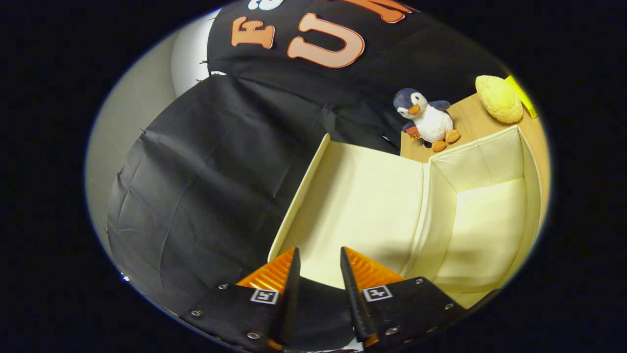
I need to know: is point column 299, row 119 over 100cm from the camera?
No
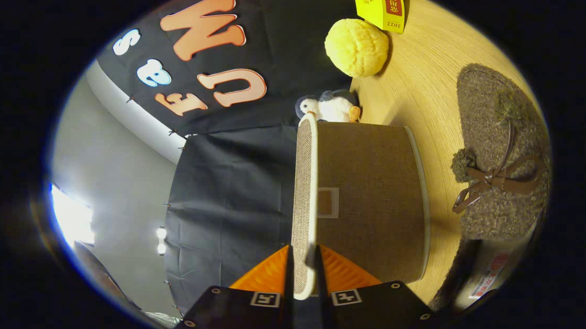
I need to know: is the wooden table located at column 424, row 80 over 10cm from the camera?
Yes
